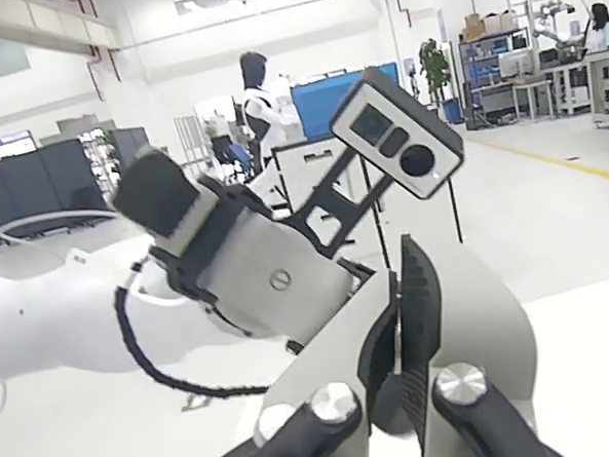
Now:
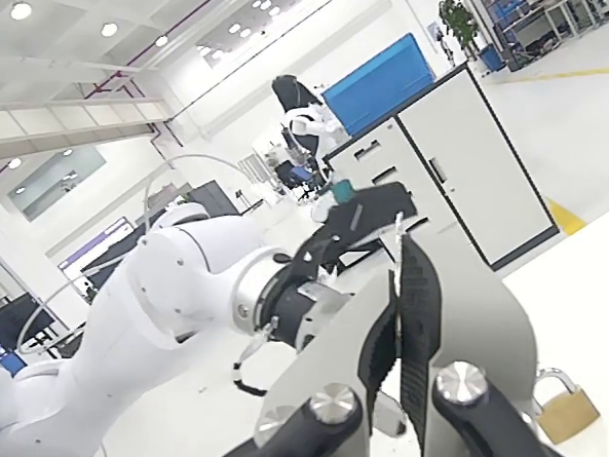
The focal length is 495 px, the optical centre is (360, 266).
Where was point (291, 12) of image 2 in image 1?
out of view
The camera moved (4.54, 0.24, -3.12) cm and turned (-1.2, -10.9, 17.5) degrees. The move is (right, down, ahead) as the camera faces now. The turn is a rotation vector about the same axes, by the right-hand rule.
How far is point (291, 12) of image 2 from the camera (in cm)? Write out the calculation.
Match in image 1: out of view, so can't triangulate
Depth by eye ≈ 657.3 cm
